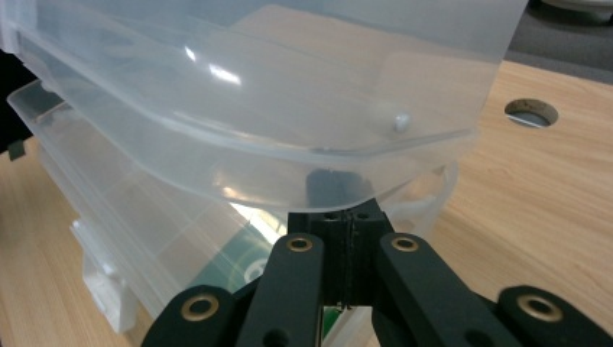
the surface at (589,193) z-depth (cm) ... 27
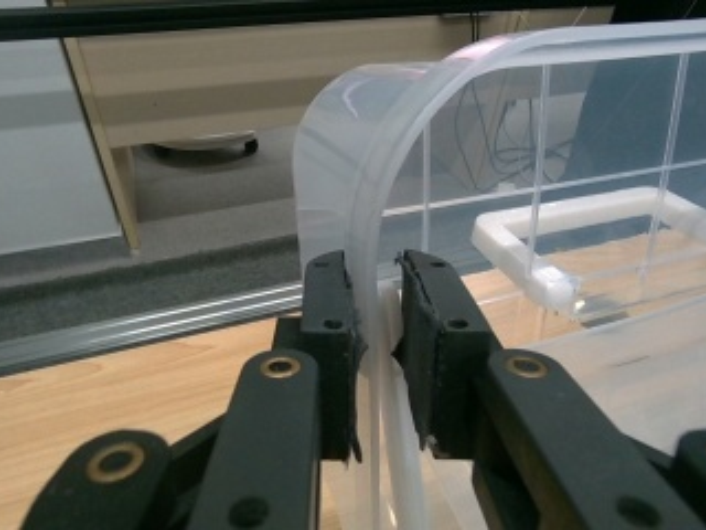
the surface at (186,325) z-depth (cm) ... 115
